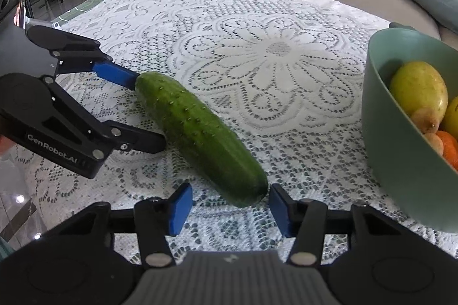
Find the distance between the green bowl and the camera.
11 centimetres
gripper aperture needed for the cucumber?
3 centimetres
